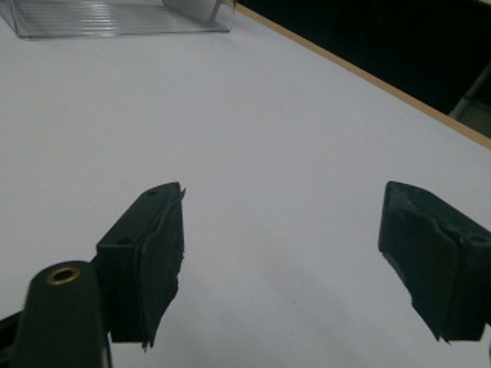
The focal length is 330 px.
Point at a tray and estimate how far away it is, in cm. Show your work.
Location: (112, 19)
Edge pixels: (3, 19), (232, 19)
Span in pixels = 232 - 3 = 229 px
Physical span ~ 25.2 cm
Distance from the camera = focal length * physical span / span in pixels = 330 * 25.2 / 229 = 36.3 cm
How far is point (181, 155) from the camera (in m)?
0.231
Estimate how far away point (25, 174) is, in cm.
18.7
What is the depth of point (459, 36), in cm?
140.1
